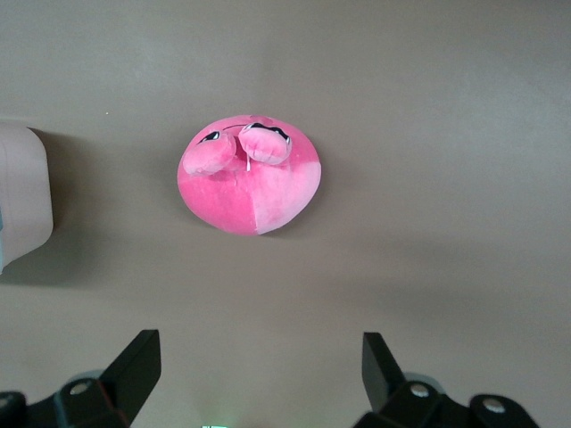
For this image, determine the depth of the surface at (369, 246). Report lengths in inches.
21.7 inches.

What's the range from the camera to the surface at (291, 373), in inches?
23.9 inches.

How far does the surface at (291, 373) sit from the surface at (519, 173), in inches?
19.4 inches.

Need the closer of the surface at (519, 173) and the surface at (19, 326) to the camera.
The surface at (519, 173).

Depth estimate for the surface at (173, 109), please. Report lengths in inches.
20.2 inches.

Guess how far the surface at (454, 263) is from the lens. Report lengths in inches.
21.7 inches.

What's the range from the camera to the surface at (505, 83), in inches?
19.3 inches.

